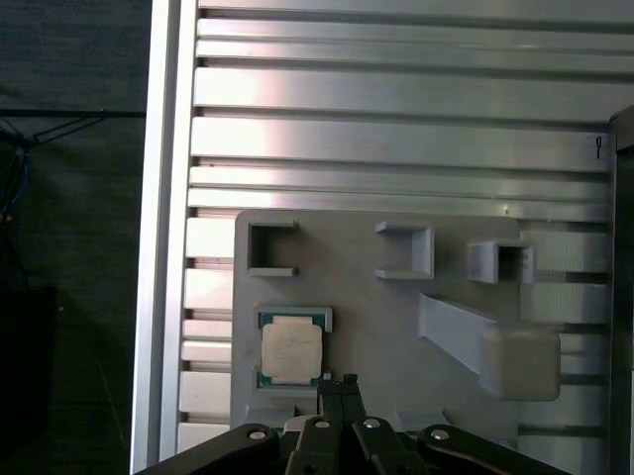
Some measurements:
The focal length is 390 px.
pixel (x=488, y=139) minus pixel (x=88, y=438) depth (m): -0.85
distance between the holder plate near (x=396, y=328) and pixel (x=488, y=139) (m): 0.16
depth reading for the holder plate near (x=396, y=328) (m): 0.30
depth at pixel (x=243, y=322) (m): 0.30
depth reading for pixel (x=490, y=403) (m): 0.30
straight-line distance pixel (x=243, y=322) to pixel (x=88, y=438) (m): 1.18
